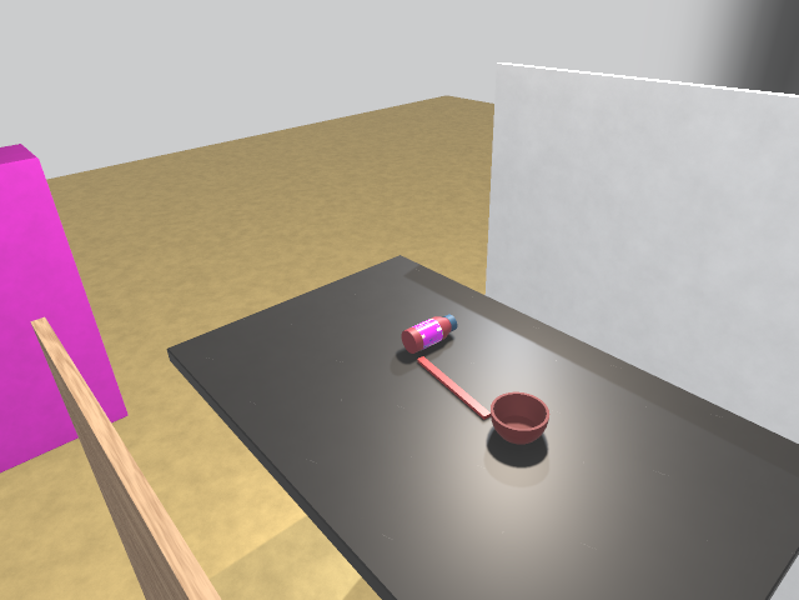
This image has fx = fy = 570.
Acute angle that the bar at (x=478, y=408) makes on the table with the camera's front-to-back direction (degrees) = 31
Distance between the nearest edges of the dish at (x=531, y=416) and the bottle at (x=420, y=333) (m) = 0.186
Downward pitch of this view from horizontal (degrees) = 30
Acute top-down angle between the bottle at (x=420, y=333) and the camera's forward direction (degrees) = 54
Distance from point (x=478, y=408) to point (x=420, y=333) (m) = 0.178
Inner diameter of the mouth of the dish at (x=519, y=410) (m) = 0.072
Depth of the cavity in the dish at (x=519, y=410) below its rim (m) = 0.033
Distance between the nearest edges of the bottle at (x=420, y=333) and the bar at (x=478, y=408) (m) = 0.013
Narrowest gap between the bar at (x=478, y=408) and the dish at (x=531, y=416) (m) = 0.011
